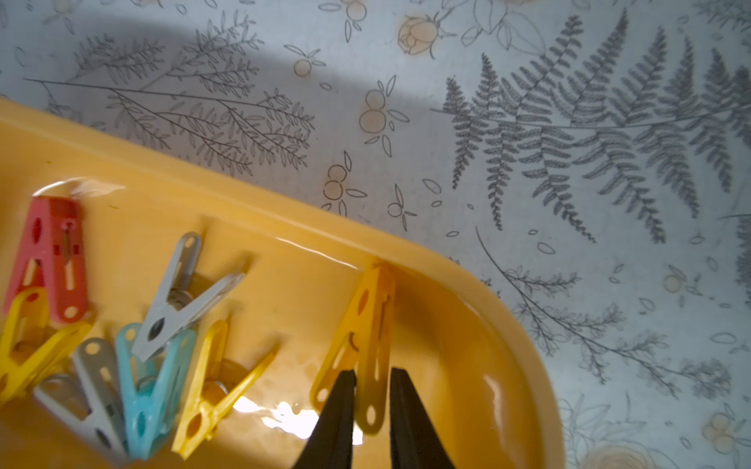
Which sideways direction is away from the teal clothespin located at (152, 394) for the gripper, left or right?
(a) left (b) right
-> b
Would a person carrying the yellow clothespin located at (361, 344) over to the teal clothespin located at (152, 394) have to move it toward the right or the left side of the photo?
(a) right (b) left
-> b
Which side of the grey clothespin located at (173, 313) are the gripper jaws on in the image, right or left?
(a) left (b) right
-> b
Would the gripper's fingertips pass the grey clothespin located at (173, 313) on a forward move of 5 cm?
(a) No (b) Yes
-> b
